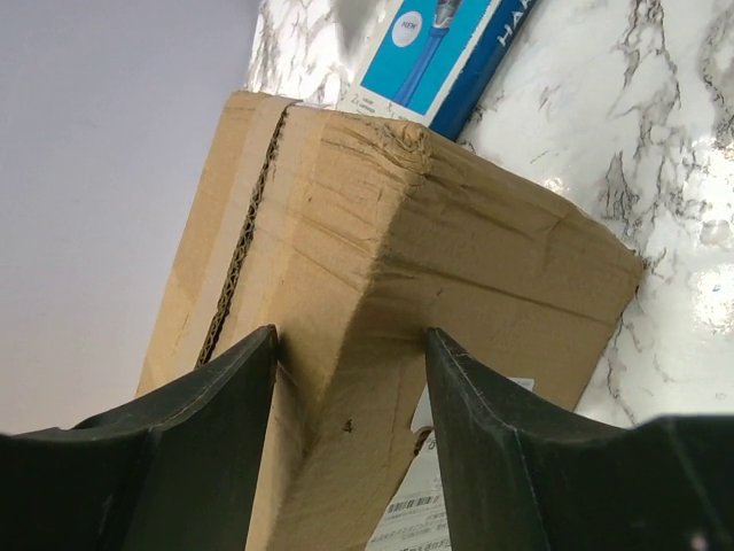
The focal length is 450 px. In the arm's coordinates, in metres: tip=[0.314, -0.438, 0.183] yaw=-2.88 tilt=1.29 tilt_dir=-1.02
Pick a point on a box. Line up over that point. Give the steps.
Box: pixel (434, 54)
Where the gripper would land: (350, 337)
Offset right in the picture ≈ -0.047 m (measured parallel to the ground, though from here the point appears right of the landing spot)
Offset up in the picture ≈ 0.233 m
Picture right, in the arm's axes = (cos(yaw), sin(yaw)) = (cos(-2.88), sin(-2.88)) = (-0.966, -0.259)
Picture up, in the arm's axes = (-sin(yaw), cos(yaw)) = (0.259, -0.966)
Move = offset right · picture right + offset up · picture up = -0.047 · (-0.966, -0.259) + 0.233 · (0.259, -0.966) = (0.106, -0.213) m
Target = tip + move = (0.314, -0.438) + (0.106, -0.213) = (0.420, -0.651) m
Length of the move = √(0.106² + (-0.213)²) = 0.238 m
Lined up before moving (within 0.02 m)? 0.238 ≥ 0.02, so no
